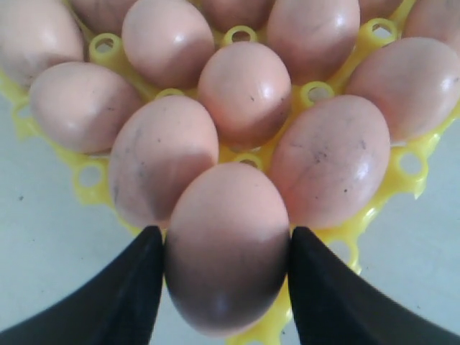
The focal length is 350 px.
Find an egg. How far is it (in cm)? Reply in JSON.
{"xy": [226, 279], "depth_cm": 10.1}
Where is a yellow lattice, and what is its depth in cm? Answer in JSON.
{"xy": [402, 177], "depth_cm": 15.1}
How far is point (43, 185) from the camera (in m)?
0.21
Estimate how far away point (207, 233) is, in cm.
10.4
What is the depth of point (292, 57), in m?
0.17
